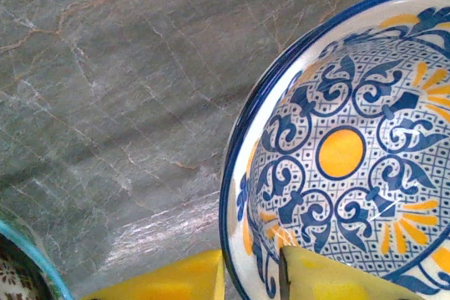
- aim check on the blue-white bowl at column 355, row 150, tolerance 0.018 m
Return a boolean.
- false
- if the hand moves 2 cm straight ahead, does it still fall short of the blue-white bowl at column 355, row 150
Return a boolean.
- true
